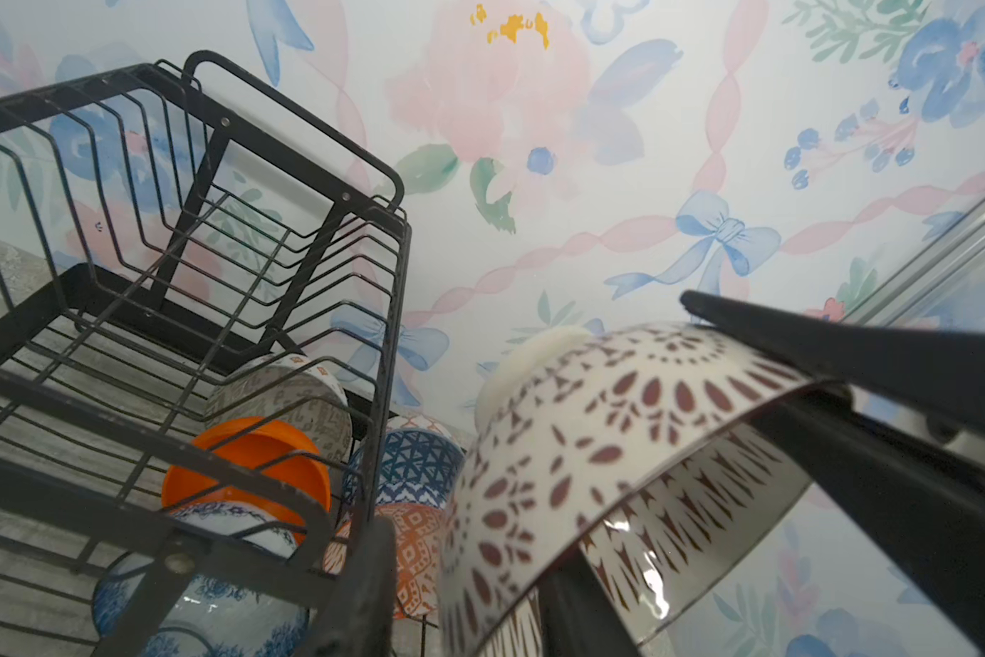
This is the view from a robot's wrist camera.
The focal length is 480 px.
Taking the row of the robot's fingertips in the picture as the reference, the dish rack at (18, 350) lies above it.
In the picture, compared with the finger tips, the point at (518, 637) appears lower.
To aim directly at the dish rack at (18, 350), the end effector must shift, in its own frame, down.
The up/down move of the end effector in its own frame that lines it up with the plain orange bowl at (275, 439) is 16.5 cm down.
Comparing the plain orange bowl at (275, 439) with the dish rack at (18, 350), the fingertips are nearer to the plain orange bowl.
